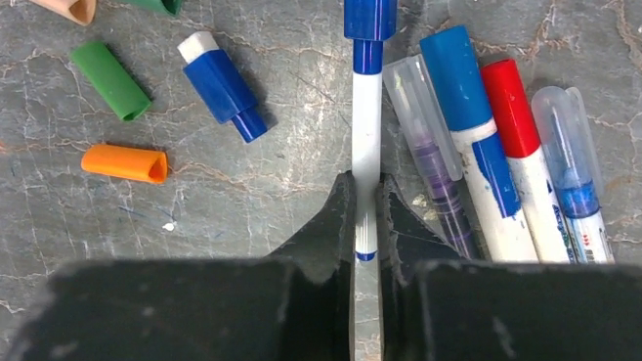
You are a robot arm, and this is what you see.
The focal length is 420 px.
The width across the blue pen cap near (449, 55) works out to 1.5 centimetres.
The longest side of the blue pen cap near (449, 55) is approximately 3.1 centimetres.
The depth at the blue pen cap near (449, 55) is 12.7 centimetres.
